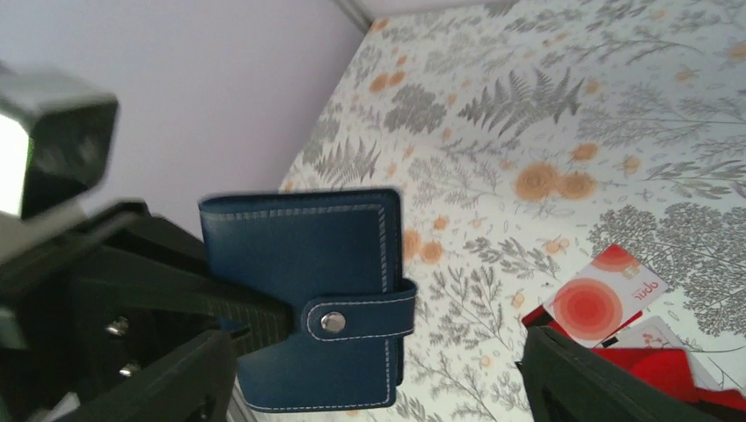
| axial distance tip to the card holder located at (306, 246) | 54 millimeters. |
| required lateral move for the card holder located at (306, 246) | Left. |
